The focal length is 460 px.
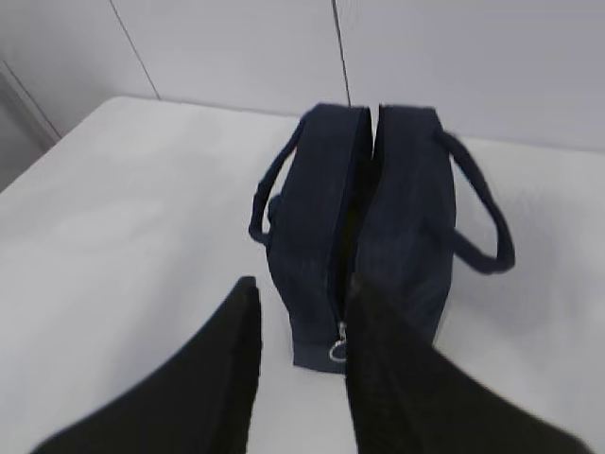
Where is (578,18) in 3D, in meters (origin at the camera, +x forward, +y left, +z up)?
(0.474, -0.278, 0.194)

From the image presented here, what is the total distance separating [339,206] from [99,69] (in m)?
0.78

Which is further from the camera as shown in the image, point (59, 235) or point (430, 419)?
point (59, 235)

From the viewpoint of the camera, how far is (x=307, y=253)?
0.32m

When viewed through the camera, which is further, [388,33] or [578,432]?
[388,33]

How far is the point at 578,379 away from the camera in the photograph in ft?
1.38

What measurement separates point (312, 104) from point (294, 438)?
1.593 feet

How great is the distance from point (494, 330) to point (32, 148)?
3.960 ft

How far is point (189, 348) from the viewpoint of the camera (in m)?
0.08

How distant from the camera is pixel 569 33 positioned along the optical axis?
489 mm

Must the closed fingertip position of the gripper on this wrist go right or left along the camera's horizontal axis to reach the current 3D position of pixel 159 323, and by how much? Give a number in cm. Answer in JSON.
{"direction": "left", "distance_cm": 17.3}

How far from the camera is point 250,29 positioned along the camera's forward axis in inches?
26.74

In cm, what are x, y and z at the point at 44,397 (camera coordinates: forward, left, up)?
(52.1, 28.9, -20.9)

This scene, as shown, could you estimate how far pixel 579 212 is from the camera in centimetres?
54.1

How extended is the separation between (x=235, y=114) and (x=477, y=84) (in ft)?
1.38

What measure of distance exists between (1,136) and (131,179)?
606 millimetres

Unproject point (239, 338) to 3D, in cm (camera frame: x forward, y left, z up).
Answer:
(8.8, 1.2, -2.4)

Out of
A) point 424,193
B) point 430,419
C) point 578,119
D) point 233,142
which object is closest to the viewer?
point 430,419

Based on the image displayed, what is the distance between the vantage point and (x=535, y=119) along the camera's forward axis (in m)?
0.58

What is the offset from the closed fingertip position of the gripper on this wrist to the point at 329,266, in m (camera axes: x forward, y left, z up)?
(0.201, -0.018, -0.014)

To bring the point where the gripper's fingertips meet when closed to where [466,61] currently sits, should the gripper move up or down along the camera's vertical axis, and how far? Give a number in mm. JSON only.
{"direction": "up", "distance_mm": 206}

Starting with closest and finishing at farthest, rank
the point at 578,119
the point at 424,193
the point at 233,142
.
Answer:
the point at 424,193 → the point at 578,119 → the point at 233,142

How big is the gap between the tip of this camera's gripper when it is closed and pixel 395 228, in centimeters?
21.1

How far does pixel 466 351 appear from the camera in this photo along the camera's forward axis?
1.508ft

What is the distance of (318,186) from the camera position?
343 millimetres

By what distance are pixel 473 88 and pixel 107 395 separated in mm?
561
